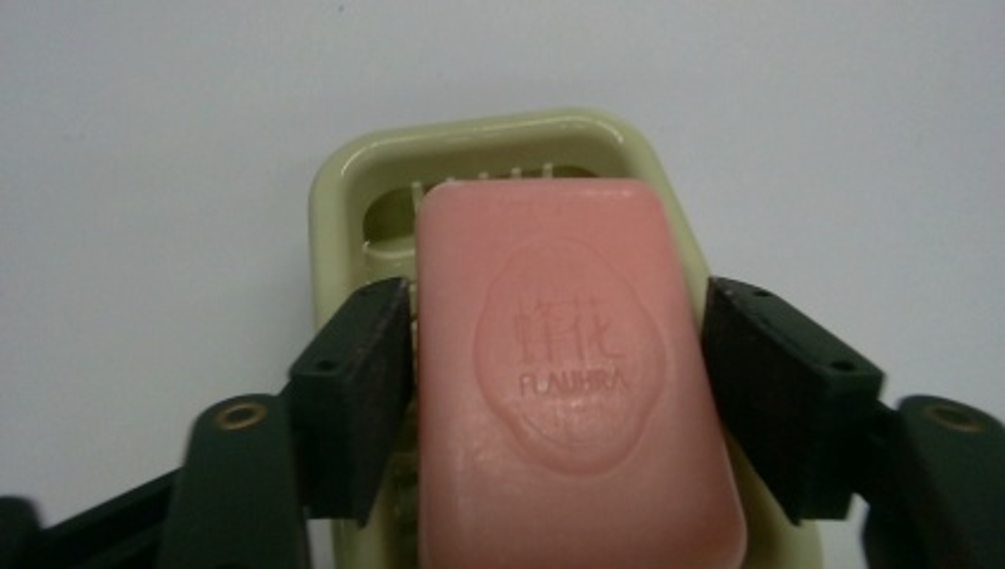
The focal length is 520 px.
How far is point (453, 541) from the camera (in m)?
0.069
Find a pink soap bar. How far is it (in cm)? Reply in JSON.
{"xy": [577, 475], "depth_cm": 7.2}
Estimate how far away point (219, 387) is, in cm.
12.8
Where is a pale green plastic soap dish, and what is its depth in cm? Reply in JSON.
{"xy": [570, 143], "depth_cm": 13.3}
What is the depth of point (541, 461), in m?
0.072
